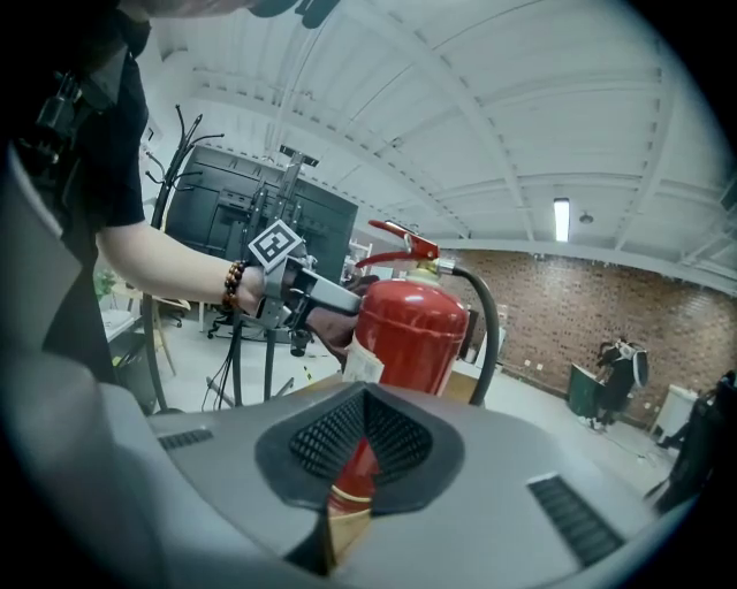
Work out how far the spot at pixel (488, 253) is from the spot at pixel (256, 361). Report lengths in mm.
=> 4603 mm or so.
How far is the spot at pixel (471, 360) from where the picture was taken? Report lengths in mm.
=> Somewhere near 3039 mm.
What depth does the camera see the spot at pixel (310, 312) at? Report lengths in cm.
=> Looks like 24.6 cm.
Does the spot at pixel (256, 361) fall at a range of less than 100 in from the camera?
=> Yes.
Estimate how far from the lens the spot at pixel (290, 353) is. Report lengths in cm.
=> The camera is 206.2 cm from the spot at pixel (290, 353).
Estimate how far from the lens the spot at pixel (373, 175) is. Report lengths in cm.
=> That's 271.2 cm.
